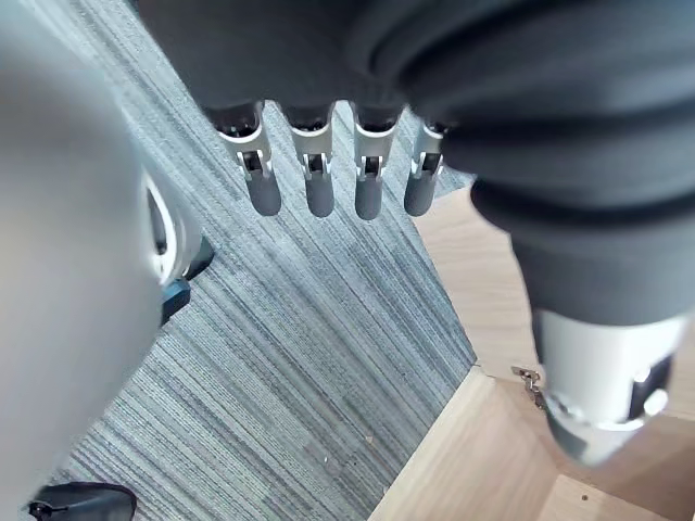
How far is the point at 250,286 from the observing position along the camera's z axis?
23.58 inches

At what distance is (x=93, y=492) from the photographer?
1.514 feet

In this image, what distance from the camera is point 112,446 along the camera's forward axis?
48.3 centimetres

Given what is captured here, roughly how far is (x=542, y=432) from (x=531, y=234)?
0.911 m

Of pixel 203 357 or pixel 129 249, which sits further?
pixel 203 357

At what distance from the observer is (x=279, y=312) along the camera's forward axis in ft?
2.037

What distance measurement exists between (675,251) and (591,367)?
23 millimetres

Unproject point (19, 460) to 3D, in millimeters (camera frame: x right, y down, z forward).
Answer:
(-113, 63, 107)

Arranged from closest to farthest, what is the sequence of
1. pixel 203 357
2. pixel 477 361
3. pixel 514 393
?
1. pixel 203 357
2. pixel 514 393
3. pixel 477 361

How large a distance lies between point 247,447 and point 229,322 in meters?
0.218

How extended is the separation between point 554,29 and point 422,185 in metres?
0.105

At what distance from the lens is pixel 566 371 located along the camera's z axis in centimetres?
5.6

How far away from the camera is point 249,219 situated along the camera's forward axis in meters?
0.610

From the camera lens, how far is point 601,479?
72.2cm

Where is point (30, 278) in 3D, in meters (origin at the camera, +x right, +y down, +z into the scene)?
(-0.104, 0.002, 0.104)

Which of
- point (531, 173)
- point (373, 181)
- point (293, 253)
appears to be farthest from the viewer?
point (293, 253)

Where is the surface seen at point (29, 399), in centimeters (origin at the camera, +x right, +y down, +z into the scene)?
(-10.7, 4.2, 10.7)

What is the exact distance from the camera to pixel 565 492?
0.807 meters

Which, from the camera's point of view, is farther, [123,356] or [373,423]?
[373,423]

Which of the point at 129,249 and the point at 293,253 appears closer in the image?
the point at 129,249

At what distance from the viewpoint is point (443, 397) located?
0.794 metres

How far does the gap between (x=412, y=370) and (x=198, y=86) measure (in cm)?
75.4

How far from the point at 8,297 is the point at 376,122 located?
13.0 cm
